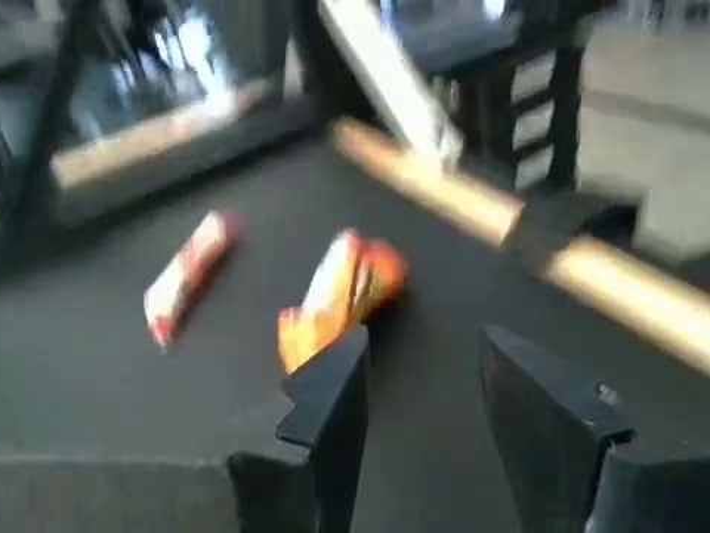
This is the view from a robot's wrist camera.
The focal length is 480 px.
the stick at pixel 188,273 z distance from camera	240 millimeters.
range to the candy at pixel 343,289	172 millimeters.
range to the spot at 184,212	322 millimeters.
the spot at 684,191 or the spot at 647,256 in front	The spot at 647,256.
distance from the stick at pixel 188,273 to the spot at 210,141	159 millimeters.
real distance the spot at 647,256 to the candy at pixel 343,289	121 millimeters.
